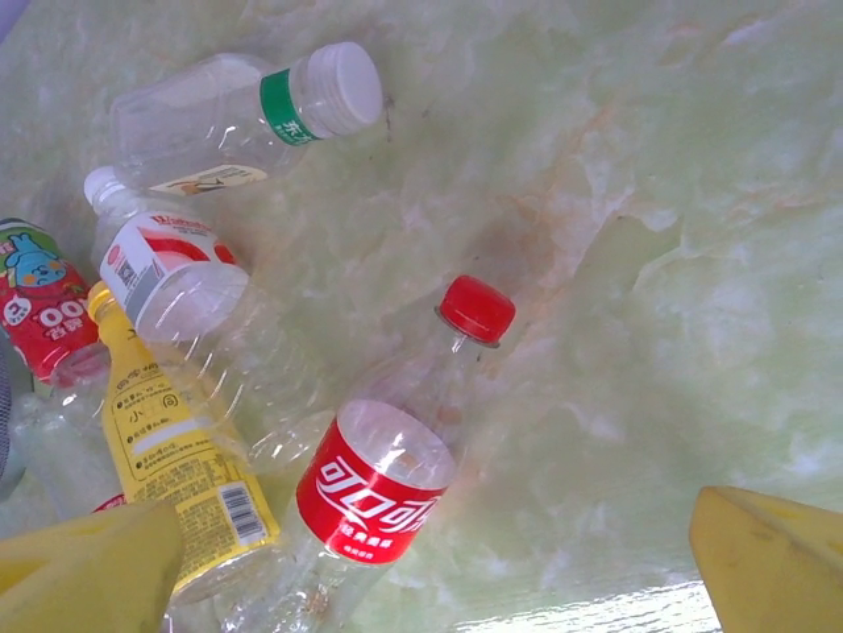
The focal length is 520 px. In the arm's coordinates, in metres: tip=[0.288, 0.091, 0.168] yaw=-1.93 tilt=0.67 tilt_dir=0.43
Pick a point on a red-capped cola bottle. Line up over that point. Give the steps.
Red-capped cola bottle: pixel (382, 488)
Going straight down, the gripper lands at: (603, 400)
Gap right in the picture ~ -0.078 m
Gap up in the picture ~ -0.031 m
Picture right, in the arm's axes = (cos(yaw), sin(yaw)) = (cos(-1.93), sin(-1.93)) = (-0.352, -0.936)
Picture up, in the arm's axes = (-sin(yaw), cos(yaw)) = (0.936, -0.352)
Move = gap right * picture right + gap up * picture up = -0.078 * (-0.352, -0.936) + (-0.031) * (0.936, -0.352) = (-0.002, 0.084) m
New position = tip + move = (0.288, 0.091) + (-0.002, 0.084) = (0.286, 0.175) m
Length of the move = sqrt((-0.002)**2 + 0.084**2) = 0.084 m
Lined up before the move (within 0.02 m)? 0.084 >= 0.02, so no
